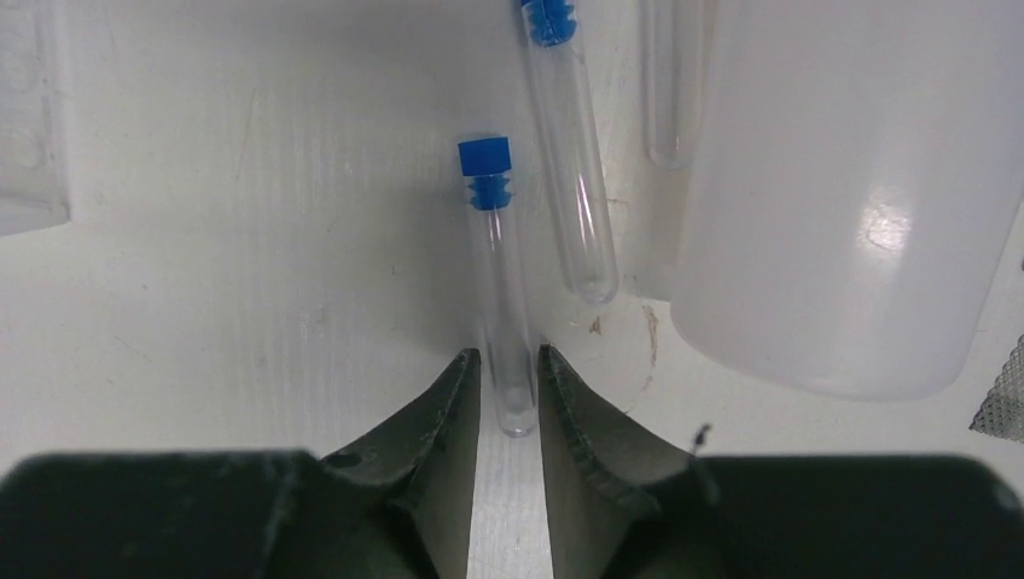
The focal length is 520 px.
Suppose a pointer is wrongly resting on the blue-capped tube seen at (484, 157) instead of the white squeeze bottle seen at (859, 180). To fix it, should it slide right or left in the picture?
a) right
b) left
a
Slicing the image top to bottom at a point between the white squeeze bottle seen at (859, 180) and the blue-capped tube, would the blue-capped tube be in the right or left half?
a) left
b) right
a
